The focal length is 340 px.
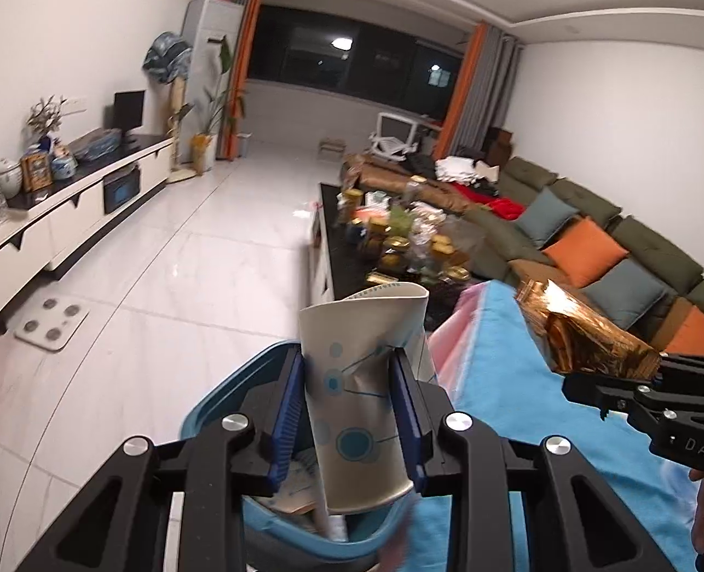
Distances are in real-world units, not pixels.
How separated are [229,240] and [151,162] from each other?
0.91m

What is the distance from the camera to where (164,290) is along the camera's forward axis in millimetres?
1353

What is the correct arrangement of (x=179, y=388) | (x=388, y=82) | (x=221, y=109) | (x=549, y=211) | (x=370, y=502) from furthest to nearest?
(x=388, y=82), (x=221, y=109), (x=549, y=211), (x=179, y=388), (x=370, y=502)

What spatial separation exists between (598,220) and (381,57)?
139.48 inches

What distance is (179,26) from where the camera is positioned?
2.10 metres

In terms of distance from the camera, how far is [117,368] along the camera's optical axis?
0.92 m

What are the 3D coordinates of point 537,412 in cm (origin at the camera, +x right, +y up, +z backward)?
(18.3, -12.6, -27.8)

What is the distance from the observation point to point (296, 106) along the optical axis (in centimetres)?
411.8

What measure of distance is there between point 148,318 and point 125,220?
1.02 meters

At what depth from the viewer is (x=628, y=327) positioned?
4.237 ft

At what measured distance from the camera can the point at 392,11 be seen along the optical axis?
3.36m

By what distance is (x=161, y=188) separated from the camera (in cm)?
230.4

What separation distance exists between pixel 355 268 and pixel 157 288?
0.92 meters

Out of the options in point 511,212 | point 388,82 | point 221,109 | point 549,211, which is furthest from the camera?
point 388,82

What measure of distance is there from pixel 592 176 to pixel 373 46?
10.719 ft

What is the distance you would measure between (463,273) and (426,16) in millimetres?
4043

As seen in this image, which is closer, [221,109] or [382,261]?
[382,261]

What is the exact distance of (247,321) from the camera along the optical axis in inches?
53.24

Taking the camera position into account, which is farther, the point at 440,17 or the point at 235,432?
the point at 440,17

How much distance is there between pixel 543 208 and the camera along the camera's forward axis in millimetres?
2215

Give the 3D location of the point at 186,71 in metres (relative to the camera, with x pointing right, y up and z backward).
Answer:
(-1.444, 1.873, -2.249)

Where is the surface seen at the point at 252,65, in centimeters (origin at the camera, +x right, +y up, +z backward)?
(-131.9, 294.8, -365.6)
